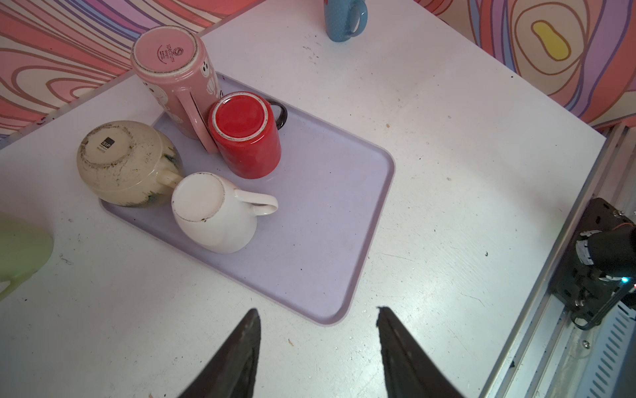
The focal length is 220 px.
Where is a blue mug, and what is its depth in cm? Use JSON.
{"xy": [339, 13], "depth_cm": 40.5}
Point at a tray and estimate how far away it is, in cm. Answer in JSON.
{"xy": [301, 260], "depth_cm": 31.4}
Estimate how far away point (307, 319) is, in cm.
28.3
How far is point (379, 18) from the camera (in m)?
0.501
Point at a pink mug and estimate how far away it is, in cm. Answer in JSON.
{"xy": [171, 62], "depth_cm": 26.6}
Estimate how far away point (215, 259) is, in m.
0.305
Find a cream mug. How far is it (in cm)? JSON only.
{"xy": [215, 210], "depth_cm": 22.4}
